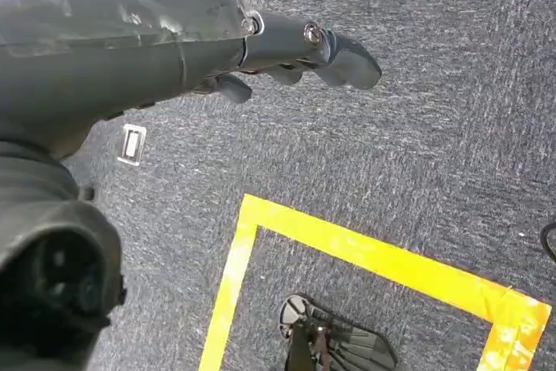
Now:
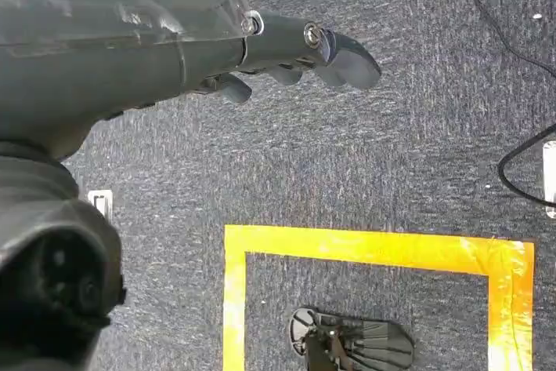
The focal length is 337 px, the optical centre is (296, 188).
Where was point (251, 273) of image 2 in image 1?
[258, 247]
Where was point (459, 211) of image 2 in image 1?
[483, 250]
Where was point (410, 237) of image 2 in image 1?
[424, 260]
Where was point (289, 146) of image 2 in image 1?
[328, 134]
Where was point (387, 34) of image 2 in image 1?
[463, 44]
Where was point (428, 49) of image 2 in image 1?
[503, 72]
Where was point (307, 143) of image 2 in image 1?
[346, 137]
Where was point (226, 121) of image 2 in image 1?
[272, 91]
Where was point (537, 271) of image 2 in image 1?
[546, 335]
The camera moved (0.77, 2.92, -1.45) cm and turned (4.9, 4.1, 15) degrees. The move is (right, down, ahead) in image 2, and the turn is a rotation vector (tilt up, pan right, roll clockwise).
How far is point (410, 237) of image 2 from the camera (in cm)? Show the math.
Same point in image 1: (424, 260)
Lens distortion: small
Corrected for the turn = (424, 260) rotated by (-4.9, -4.1, -15) degrees = (417, 256)
Disparity in y = 256 − 237 = 19 px
Pixels from centre = 256 − 188 = 68 px
Depth = (focal length × move down − pixels from centre × move ahead) ÷ disparity = (337 × 2.92 − 68 × (-1.45)) ÷ 19 = (984.04 − (-98.6)) ÷ 19 = 1082.64 ÷ 19 = 57.0 cm
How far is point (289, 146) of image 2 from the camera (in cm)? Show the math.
Same point in image 1: (328, 134)
Lens distortion: small
Corrected for the turn = (328, 134) rotated by (-4.9, -4.1, -15) degrees = (293, 160)
Disparity in y = 160 − 146 = 14 px
Pixels from centre = 160 − 188 = -28 px
Depth = (focal length × move down − pixels from centre × move ahead) ÷ disparity = (337 × 2.92 − (-28) × (-1.45)) ÷ 14 = (984.04 − 40.6) ÷ 14 = 943.44 ÷ 14 = 67.4 cm
